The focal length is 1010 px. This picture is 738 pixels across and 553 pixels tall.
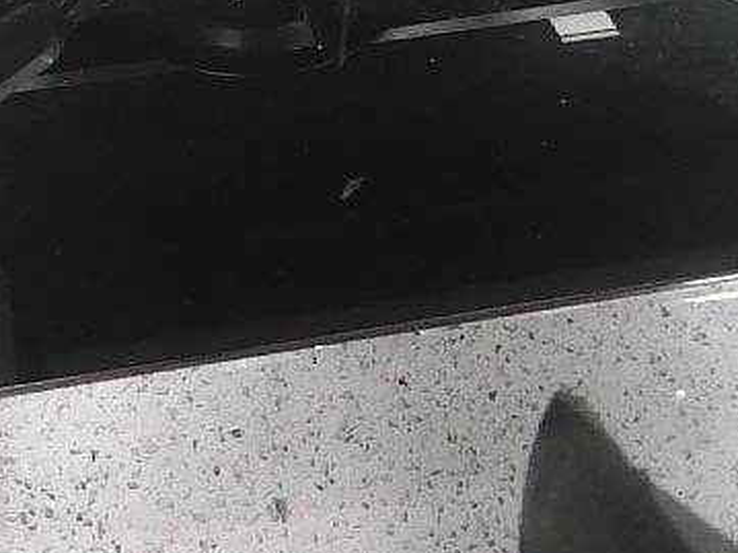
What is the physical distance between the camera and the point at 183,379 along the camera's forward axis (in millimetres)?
274

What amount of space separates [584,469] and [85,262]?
206 mm

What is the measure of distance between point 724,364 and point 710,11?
12.3 cm

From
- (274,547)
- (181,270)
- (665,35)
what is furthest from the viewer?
(665,35)

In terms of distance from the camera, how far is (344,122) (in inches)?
12.27

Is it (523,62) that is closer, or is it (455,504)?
(455,504)

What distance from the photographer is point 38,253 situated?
0.284m

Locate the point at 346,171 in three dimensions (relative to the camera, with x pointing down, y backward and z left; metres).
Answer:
(-0.032, -0.304, 0.007)

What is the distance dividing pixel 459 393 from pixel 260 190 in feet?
0.274

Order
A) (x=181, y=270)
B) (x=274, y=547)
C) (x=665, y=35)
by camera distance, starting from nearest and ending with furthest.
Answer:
(x=274, y=547), (x=181, y=270), (x=665, y=35)

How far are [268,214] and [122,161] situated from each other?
48 mm

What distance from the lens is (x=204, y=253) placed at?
0.944 feet

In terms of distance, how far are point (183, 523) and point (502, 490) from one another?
0.274 feet

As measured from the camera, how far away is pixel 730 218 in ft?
1.005

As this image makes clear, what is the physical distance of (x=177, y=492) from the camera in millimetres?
260

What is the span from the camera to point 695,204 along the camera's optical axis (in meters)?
0.308

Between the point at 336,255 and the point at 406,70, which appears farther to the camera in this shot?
the point at 406,70

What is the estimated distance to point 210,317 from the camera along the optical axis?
0.279m

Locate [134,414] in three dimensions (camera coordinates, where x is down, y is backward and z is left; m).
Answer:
(0.037, -0.268, 0.063)

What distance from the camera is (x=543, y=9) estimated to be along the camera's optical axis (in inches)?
13.31

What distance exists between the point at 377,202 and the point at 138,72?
3.45 inches

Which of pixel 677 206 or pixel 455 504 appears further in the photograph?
pixel 677 206

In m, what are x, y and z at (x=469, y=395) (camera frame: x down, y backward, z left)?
(0.033, -0.280, -0.027)
